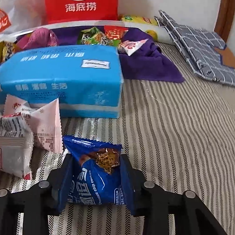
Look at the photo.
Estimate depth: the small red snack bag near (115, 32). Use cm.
27cm
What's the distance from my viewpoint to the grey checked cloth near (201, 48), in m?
0.32m
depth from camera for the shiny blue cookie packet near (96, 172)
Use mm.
99mm
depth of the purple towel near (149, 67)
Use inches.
8in
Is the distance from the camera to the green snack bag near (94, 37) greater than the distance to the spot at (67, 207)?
yes
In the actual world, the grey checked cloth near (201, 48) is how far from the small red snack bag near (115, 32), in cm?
25cm
